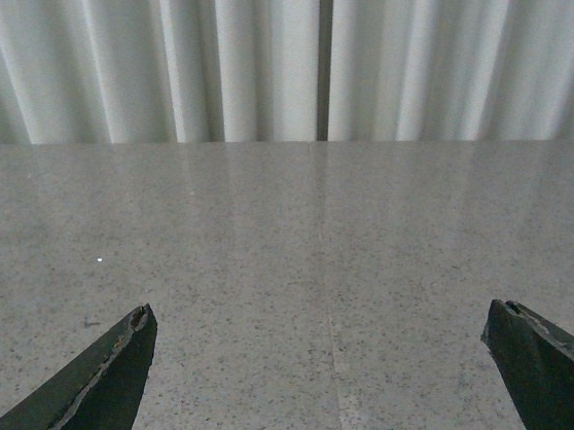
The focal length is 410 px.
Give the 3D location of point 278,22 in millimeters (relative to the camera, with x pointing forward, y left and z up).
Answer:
(640, 14, 300)

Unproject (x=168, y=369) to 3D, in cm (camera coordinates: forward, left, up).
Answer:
(28.0, 8.3, -10.8)

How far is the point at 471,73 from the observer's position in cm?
67.9

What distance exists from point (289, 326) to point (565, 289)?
0.249 metres

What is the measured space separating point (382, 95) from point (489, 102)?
0.176 meters

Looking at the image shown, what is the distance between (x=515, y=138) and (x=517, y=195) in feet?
0.888

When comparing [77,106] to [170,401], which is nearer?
[170,401]

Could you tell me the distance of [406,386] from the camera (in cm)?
27.2

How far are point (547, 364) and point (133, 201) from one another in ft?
1.619

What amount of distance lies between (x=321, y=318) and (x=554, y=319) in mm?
188

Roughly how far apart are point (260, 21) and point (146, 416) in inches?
23.05

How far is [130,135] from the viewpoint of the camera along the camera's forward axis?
721 mm

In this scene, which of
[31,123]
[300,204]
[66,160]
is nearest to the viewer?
[300,204]

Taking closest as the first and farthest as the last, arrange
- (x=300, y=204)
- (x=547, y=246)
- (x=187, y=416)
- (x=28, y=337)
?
(x=187, y=416)
(x=28, y=337)
(x=547, y=246)
(x=300, y=204)

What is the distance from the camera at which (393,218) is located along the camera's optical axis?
47.2cm

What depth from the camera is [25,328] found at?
0.312m

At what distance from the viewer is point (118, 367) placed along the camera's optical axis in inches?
3.09

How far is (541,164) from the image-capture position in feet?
2.023

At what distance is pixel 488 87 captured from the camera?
0.675 m

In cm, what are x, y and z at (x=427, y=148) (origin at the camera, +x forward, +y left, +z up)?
(67.4, -22.8, 10.8)

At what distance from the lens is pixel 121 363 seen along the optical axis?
0.080 meters

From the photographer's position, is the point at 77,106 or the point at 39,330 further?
the point at 77,106

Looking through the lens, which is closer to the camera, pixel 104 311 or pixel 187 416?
pixel 187 416
